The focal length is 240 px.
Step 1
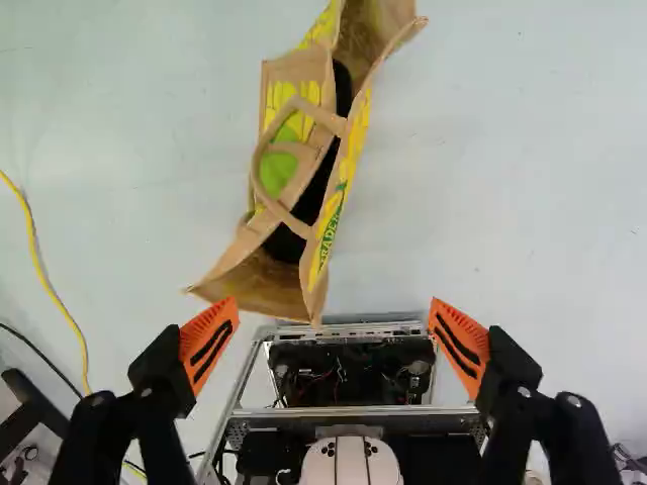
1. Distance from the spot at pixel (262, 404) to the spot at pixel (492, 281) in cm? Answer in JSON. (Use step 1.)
{"result_cm": 95.1}
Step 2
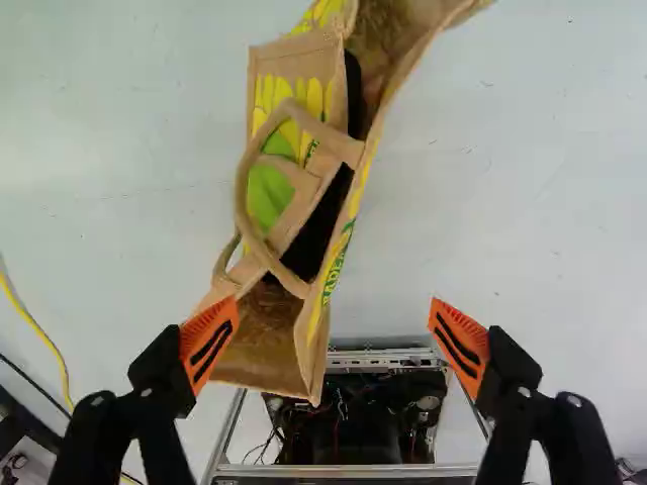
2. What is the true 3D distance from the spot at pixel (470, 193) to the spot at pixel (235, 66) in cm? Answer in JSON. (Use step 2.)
{"result_cm": 48.9}
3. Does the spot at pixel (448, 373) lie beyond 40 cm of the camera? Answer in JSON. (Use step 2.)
{"result": true}
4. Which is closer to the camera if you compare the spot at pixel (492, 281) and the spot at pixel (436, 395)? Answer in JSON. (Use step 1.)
{"result": "spot at pixel (492, 281)"}
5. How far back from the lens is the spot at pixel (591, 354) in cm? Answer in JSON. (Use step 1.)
{"result_cm": 82.3}
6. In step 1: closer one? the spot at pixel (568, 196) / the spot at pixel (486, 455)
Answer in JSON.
{"result": "spot at pixel (486, 455)"}
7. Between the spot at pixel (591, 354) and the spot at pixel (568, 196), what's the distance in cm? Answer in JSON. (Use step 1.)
{"result_cm": 63.4}
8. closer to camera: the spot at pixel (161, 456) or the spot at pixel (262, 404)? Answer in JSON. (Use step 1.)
{"result": "spot at pixel (161, 456)"}
